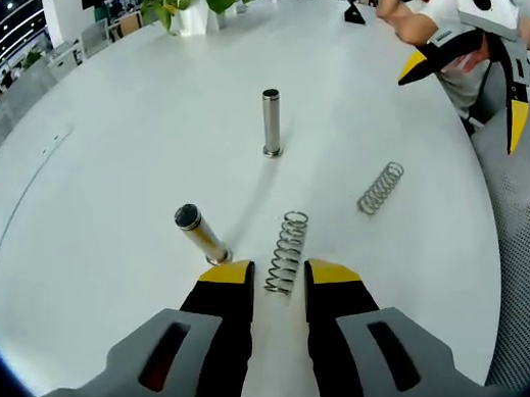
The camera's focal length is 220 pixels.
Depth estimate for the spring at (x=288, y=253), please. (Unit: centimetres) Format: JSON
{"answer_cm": 12.8}
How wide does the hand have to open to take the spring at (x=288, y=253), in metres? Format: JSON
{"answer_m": 0.017}
